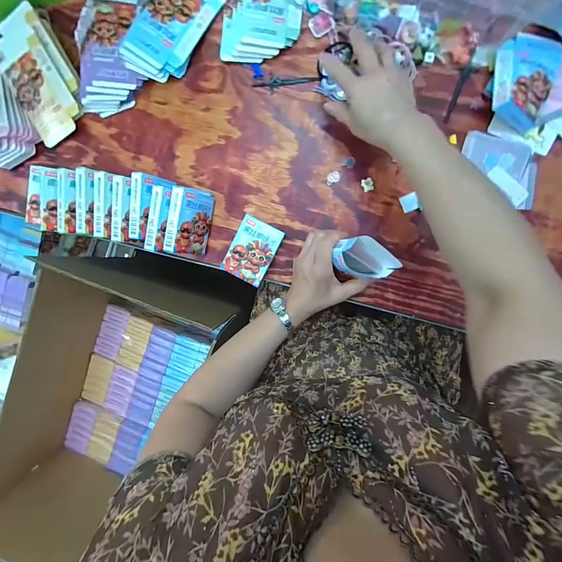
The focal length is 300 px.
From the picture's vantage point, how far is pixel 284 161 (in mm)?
465

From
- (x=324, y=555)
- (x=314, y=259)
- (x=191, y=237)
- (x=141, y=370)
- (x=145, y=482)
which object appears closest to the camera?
(x=324, y=555)

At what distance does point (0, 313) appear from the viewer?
72.6 centimetres

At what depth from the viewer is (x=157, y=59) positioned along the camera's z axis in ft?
1.43

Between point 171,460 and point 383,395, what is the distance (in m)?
0.21

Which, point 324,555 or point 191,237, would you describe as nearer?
point 324,555

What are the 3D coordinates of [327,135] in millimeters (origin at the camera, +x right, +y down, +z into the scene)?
(68, -218, 458)

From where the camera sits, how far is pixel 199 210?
0.44 m

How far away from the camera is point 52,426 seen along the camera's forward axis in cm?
72.8

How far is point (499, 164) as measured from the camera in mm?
445

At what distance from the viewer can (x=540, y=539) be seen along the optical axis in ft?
0.53

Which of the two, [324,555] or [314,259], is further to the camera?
[314,259]

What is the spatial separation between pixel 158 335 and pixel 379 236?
1.901 feet

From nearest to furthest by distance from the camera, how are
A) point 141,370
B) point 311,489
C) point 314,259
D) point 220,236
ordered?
1. point 311,489
2. point 314,259
3. point 220,236
4. point 141,370

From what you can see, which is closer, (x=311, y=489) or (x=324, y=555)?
(x=324, y=555)

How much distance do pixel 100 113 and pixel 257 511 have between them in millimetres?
565

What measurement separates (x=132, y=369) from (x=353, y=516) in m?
0.71

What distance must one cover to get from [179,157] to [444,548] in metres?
0.52

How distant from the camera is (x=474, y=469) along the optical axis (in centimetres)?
21.4

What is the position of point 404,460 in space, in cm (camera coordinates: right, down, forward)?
(8.9, 13.0, 22.1)

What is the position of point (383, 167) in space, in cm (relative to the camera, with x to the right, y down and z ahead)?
(15.1, -16.9, 45.6)

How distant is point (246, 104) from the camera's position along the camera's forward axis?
457 mm

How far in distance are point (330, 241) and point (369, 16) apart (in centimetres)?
31.8
